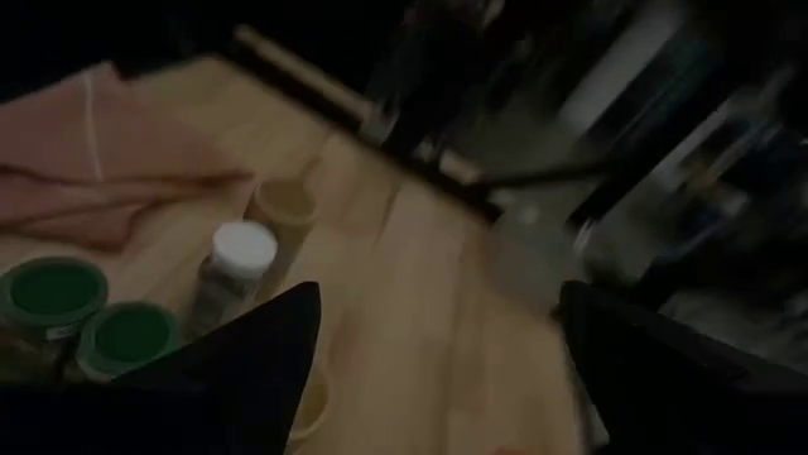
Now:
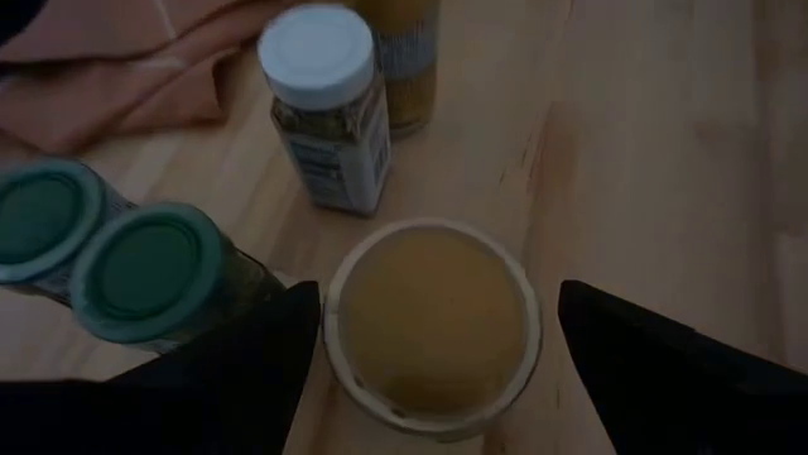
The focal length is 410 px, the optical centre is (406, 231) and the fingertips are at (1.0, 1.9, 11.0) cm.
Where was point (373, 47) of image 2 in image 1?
[275, 255]
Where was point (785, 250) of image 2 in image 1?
[453, 420]
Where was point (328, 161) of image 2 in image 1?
[219, 304]
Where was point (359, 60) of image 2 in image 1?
[268, 259]
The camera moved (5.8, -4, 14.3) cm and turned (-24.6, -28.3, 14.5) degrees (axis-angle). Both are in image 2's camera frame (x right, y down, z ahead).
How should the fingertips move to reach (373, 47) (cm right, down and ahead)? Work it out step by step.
Match in image 1: (275, 255)
Lens distortion: small
Without the rotation = (275, 255) rotated by (24.6, 28.3, -14.5) degrees = (469, 79)
Parallax in x = 469 - 373 = 96 px
Pixels from centre = 469 - 406 = 63 px
Depth = (focal length * move right - pixels from centre * move ahead) / parallax = (410 * 5.8 - 63 * 14.3) / 96 = (2378 - 900.9) / 96 = 1477.1 / 96 = 15.4 cm
Right of the camera = (x - centre x) * depth / focal length = (373 - 406) * 15.4 / 410 = -1.2 cm
Down from the camera = (y - centre y) * depth / focal length = (47 - 231) * 15.4 / 410 = -6.9 cm
From the fingertips = (right, down, depth) - fingertips = (-1.2, -6.9, 15.4) - (1.0, 1.9, 11.0) = (-2.2, -8.8, 4.4) cm
Is that point where the fingertips would close? no
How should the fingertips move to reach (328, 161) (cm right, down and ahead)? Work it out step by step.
Match in image 1: (219, 304)
Lens distortion: small
Without the rotation = (219, 304) rotated by (24.6, 28.3, -14.5) degrees = (434, 141)
Parallax in x = 434 - 328 = 106 px
Pixels from centre = 434 - 406 = 28 px
Depth = (focal length * move right - pixels from centre * move ahead) / parallax = (410 * 5.8 - 28 * 14.3) / 106 = (2378 - 400.4) / 106 = 1977.6 / 106 = 18.7 cm
Right of the camera = (x - centre x) * depth / focal length = (328 - 406) * 18.7 / 410 = -3.6 cm
Down from the camera = (y - centre y) * depth / focal length = (161 - 231) * 18.7 / 410 = -3.2 cm
From the fingertips = (right, down, depth) - fingertips = (-3.6, -3.2, 18.7) - (1.0, 1.9, 11.0) = (-4.6, -5.1, 7.7) cm
Is that point where the fingertips would close? no
